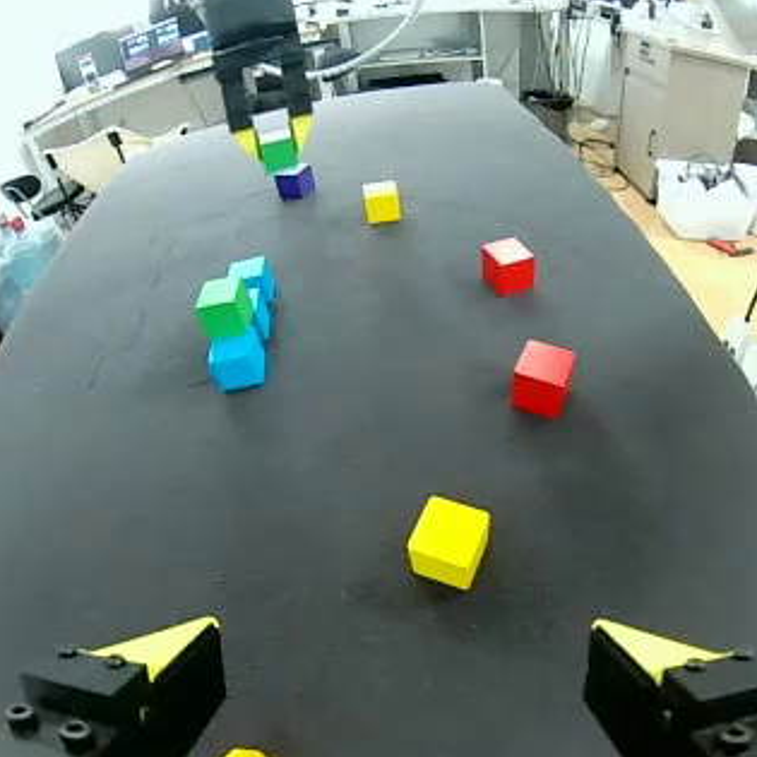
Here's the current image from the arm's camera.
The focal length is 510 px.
Suppose the red cube @ (x=541, y=373) gets nudged to the right in the picture; would it end up more centred?
no
Suppose wrapping paper unrolled sideways across the frame reached the yellow cube @ (x=445, y=546) first and the blue cube @ (x=239, y=359) second. Which edge, left or right, did it start at?
right
If the image were flipped horizontally, which would be further left, the red cube @ (x=541, y=373) or the green cube @ (x=222, y=306)?
the red cube
Splitting the image with a vertical line between the yellow cube @ (x=445, y=546) and the blue cube @ (x=239, y=359), is the blue cube @ (x=239, y=359) in the left or right part?
left
